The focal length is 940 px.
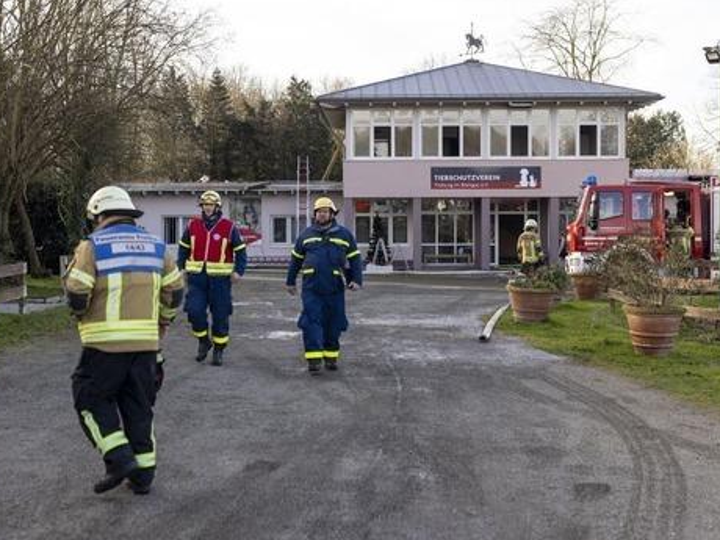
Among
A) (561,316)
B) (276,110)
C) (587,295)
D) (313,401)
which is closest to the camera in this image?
(313,401)

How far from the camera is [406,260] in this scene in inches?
1448

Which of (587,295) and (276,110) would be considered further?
(276,110)

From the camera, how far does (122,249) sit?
5533 millimetres

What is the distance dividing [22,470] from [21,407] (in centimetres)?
224

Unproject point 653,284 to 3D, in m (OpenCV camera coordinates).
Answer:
(3.68, 0.17, 12.05)

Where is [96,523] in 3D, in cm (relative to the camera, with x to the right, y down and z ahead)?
(-138, 133, 489)

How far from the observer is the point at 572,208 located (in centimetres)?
3714

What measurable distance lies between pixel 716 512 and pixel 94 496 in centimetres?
348

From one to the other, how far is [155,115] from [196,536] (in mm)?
21040

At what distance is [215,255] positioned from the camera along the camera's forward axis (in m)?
10.4

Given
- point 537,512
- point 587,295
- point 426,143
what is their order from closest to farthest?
point 537,512, point 587,295, point 426,143

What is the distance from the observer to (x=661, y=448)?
6951mm

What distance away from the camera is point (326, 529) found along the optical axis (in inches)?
191

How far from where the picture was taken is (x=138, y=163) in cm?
2844

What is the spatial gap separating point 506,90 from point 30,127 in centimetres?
2013

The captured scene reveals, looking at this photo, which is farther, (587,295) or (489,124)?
(489,124)

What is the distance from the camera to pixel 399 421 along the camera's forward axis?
7.60 m

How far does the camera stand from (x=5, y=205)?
22240mm

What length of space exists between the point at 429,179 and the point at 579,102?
6.37 m

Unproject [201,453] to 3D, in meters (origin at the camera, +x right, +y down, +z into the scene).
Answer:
(-1.10, 1.26, 6.46)

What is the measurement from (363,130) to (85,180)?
1318 cm

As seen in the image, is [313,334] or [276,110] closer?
[313,334]
